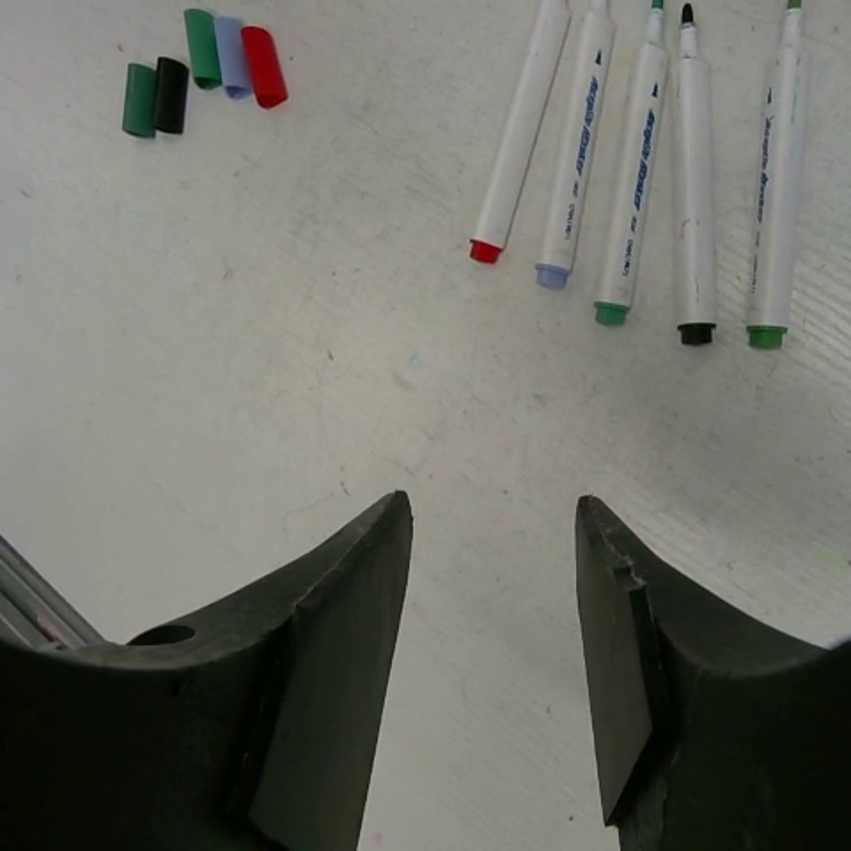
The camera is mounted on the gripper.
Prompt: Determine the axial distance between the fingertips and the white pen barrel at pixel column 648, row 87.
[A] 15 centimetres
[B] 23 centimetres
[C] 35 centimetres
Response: A

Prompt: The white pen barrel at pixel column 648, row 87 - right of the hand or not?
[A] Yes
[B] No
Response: A

